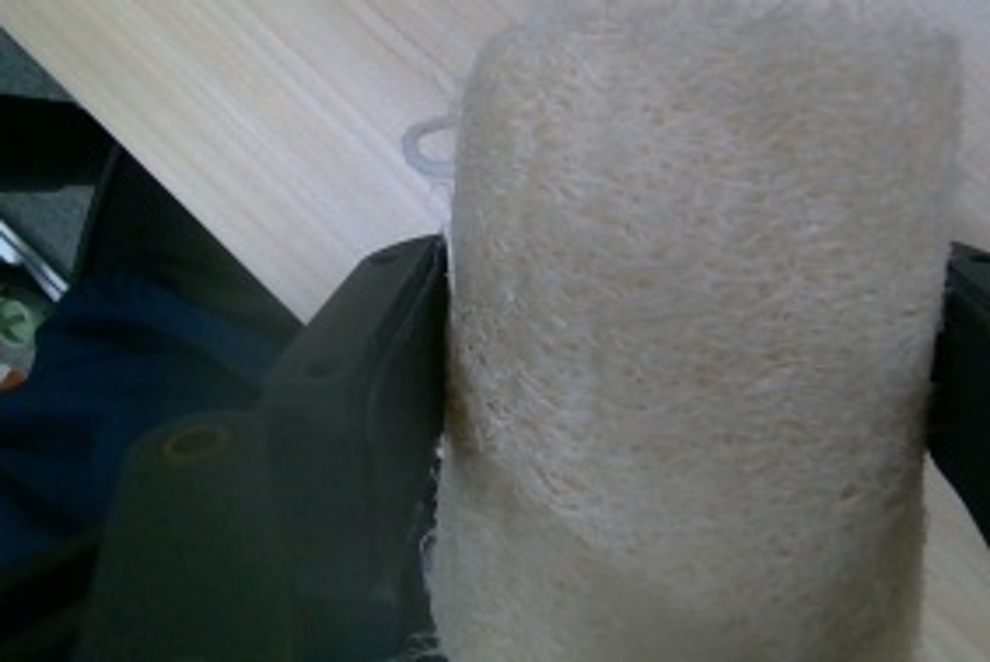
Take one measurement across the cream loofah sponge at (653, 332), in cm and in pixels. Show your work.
Real size ≈ 5.1 cm
Endpoints: (454, 320), (929, 350)
Apparent size = √((929 - 454)² + (350 - 320)²) = 476 px
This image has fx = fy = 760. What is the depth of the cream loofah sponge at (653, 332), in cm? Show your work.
Depth = focal length × real size / apparent size = 760 × 5.1 / 476 = 8.1 cm
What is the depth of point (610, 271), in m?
0.075
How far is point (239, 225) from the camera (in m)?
0.219
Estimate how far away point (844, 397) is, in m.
0.077
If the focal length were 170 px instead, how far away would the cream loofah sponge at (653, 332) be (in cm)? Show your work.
Depth = focal length × real size / apparent size = 170 × 5.1 / 476 = 1.8 cm
